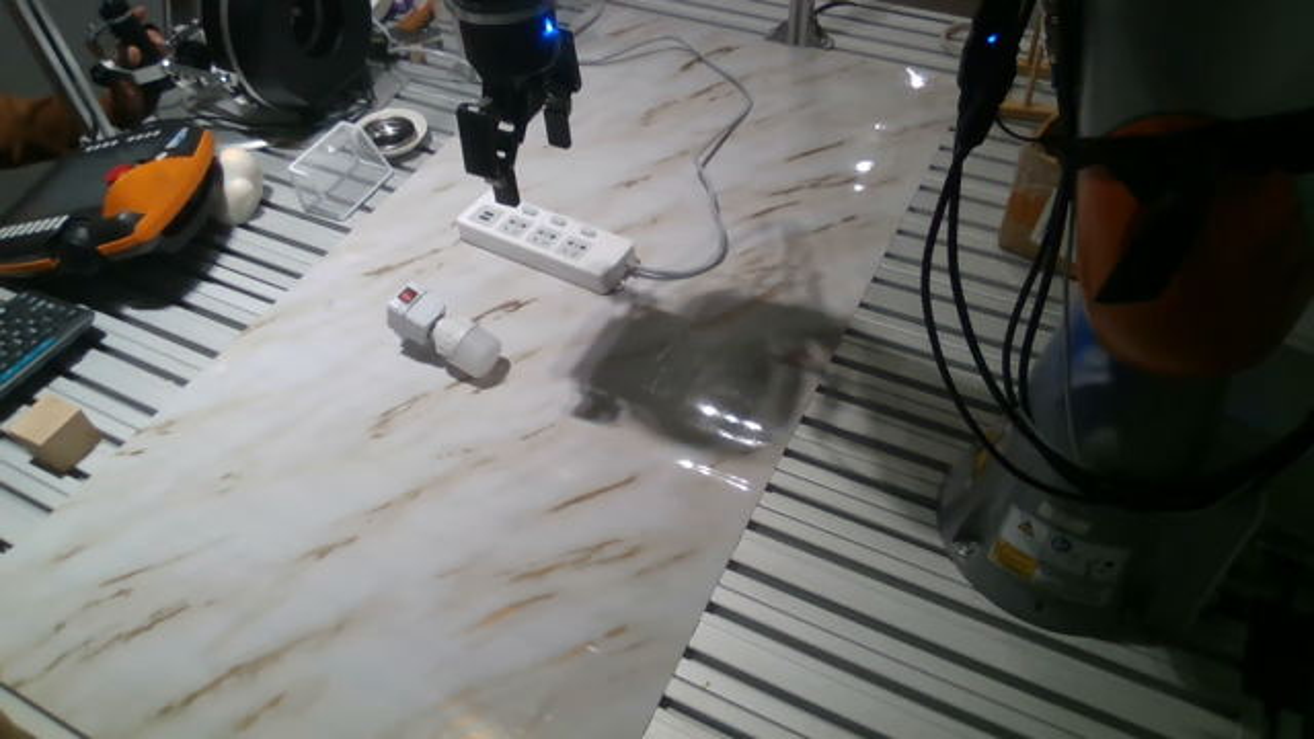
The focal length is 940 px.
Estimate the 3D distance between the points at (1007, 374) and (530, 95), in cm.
43.9
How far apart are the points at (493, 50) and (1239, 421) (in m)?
0.604
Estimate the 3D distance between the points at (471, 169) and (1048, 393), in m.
0.478
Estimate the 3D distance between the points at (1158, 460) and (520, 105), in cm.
54.5
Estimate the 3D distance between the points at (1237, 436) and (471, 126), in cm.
60.7
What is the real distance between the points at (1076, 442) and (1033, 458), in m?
0.038
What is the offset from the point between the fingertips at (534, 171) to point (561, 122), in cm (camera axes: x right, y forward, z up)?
2.4, 0.3, 4.5
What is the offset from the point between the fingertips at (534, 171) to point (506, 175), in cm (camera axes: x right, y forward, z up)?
-1.7, -5.4, -1.5
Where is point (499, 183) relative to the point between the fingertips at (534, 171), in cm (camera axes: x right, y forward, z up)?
-2.2, -5.4, -2.2
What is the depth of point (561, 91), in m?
0.808
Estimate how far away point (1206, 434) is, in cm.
65.4
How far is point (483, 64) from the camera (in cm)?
72.8
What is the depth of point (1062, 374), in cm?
68.6
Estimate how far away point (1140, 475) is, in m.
0.657
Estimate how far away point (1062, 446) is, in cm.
67.7
